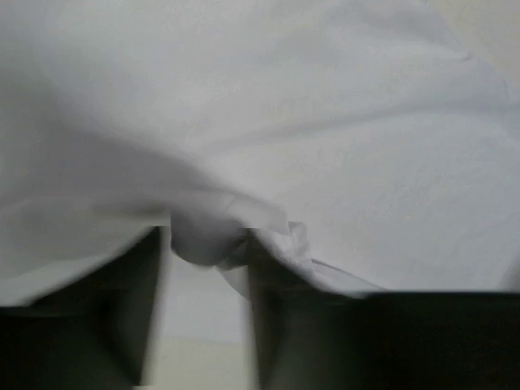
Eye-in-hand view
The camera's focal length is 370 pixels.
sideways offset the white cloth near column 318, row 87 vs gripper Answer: 78mm right
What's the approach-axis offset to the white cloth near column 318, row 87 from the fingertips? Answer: ~141mm
